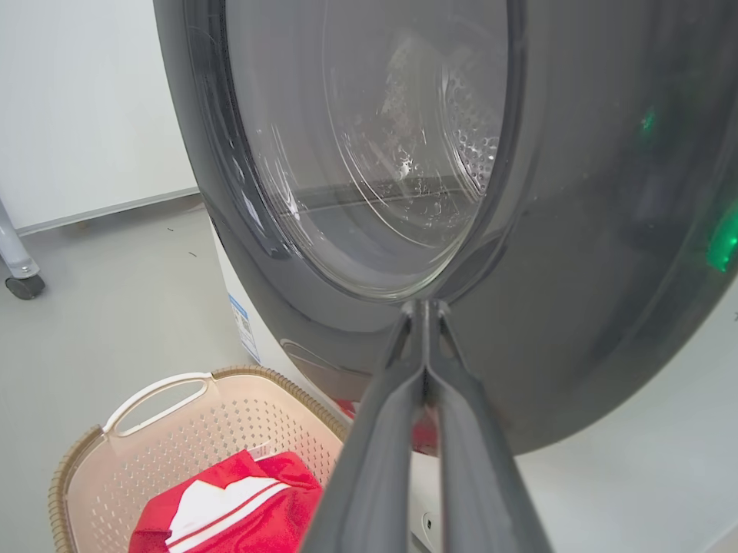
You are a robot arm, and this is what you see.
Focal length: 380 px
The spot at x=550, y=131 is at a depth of 5 in.
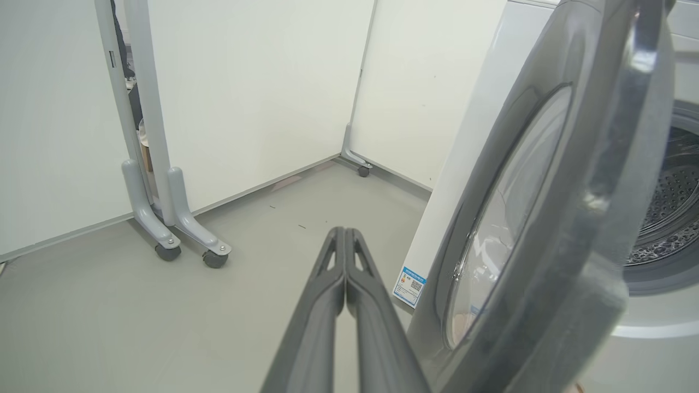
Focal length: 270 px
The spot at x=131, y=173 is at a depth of 25 in.
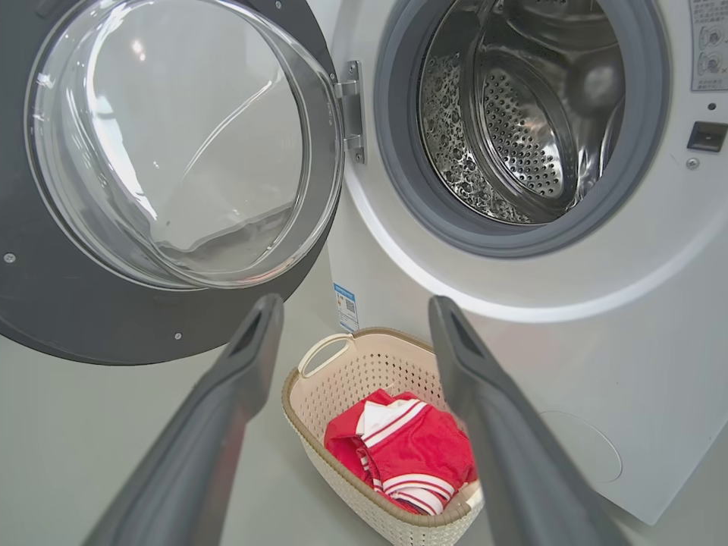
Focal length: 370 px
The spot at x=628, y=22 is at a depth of 12 in.
